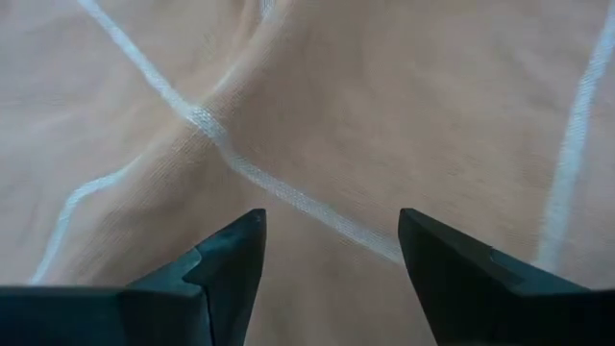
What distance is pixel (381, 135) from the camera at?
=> Approximately 13.8 cm
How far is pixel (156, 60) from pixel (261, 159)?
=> Approximately 8.2 cm
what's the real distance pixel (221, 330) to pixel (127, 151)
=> Approximately 11.1 cm
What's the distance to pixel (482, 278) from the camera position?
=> Approximately 6.5 cm
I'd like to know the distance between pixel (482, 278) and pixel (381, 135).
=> Approximately 8.3 cm
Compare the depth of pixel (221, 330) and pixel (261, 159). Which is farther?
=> Pixel (261, 159)
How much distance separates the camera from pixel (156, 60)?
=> Approximately 16.1 cm
